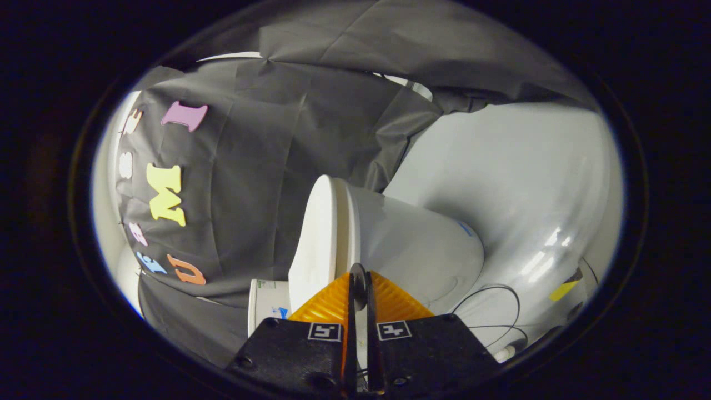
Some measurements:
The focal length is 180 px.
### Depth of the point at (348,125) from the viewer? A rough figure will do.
0.85 meters.

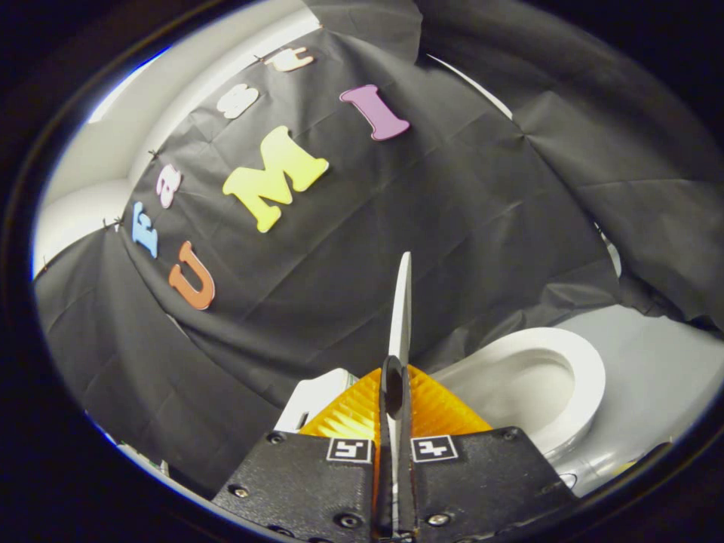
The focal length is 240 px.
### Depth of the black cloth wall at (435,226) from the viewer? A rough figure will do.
0.92 meters.

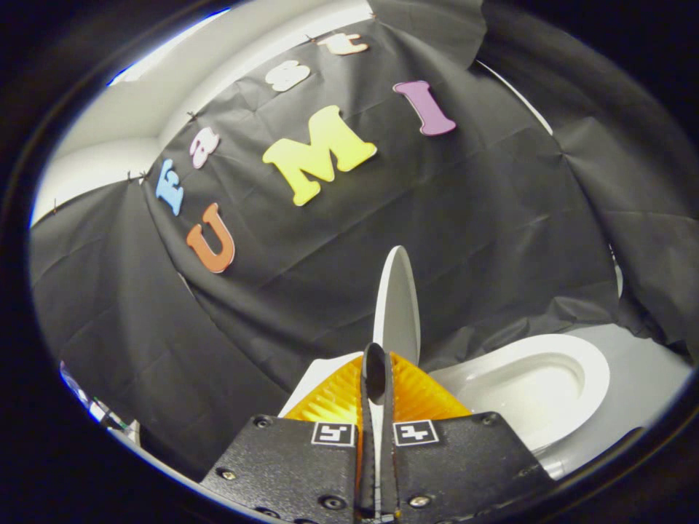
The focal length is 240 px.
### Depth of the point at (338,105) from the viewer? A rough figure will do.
0.79 meters.

